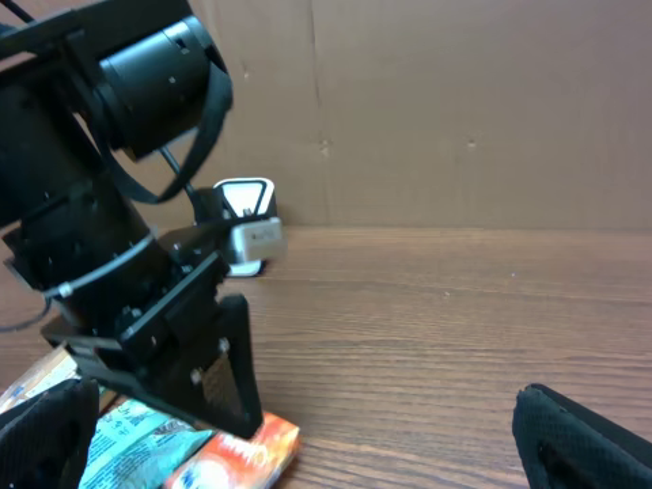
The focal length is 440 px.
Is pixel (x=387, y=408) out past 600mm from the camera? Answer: no
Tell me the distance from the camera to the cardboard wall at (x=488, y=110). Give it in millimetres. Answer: 553mm
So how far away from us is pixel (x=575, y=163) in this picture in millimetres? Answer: 556mm
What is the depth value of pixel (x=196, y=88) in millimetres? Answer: 197mm
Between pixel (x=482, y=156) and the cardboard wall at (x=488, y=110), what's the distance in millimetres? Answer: 58mm
